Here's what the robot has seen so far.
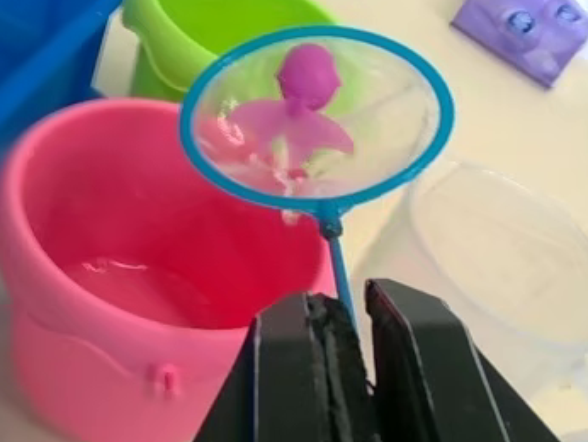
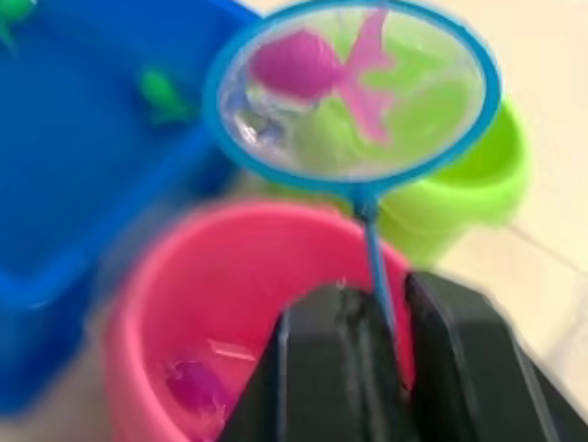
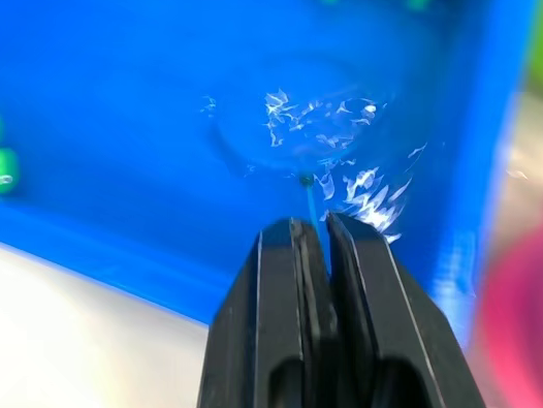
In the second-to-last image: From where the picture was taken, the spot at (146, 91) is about 37.9 cm away.
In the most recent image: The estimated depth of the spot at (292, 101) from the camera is 17.2 cm.
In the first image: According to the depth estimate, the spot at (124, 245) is 27.7 cm from the camera.
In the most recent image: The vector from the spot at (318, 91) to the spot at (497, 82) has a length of 7.6 cm.
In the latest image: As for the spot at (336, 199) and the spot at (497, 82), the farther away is the spot at (336, 199).
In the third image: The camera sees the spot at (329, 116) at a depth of 16.6 cm.
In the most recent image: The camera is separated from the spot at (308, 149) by 16.3 cm.
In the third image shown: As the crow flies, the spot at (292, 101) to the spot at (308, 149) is 2.4 cm.
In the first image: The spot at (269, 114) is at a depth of 19.9 cm.
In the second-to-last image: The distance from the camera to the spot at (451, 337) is 6.9 cm.
